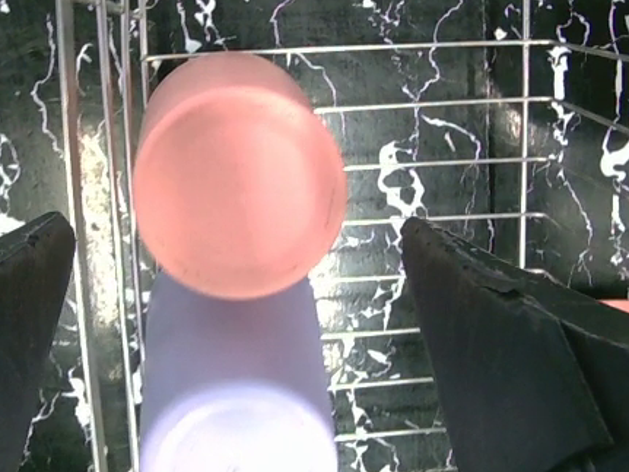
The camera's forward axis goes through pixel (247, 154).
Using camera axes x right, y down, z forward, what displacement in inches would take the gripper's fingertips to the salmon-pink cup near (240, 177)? (0.0, -0.5, 0.3)
